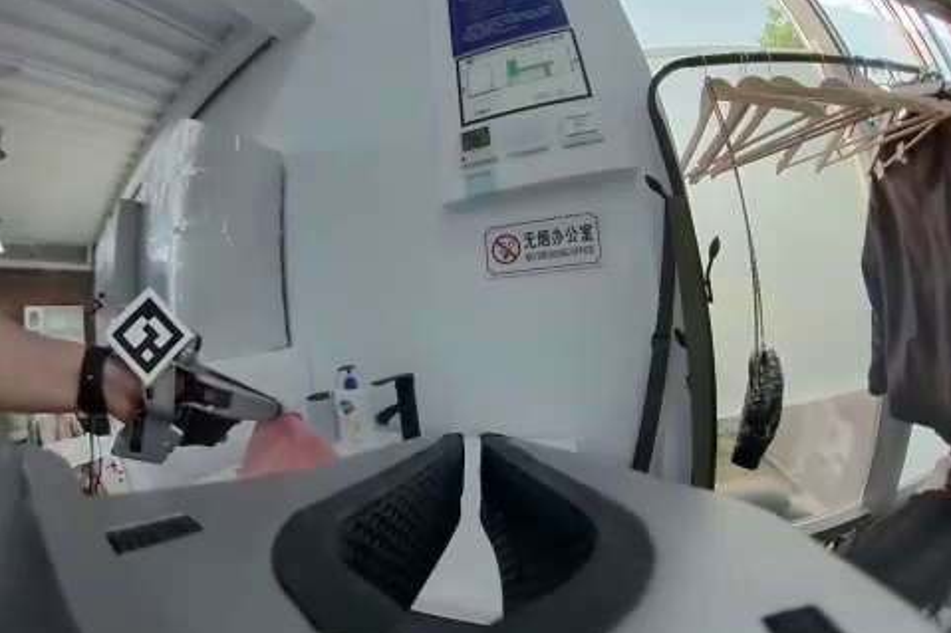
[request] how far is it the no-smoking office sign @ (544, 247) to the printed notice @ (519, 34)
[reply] roughly 0.546 metres
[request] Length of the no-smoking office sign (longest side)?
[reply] roughly 0.255 metres
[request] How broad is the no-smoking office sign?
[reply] roughly 0.109 metres
